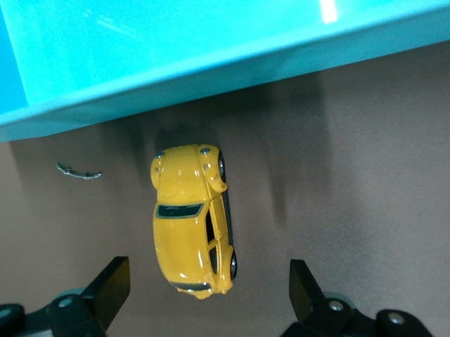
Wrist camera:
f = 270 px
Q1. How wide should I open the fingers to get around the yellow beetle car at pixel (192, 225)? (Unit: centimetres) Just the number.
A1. 5

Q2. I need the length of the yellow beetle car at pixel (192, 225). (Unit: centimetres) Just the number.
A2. 10

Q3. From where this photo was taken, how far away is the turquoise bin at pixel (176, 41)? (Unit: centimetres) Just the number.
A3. 18

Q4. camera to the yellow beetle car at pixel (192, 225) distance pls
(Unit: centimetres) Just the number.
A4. 16

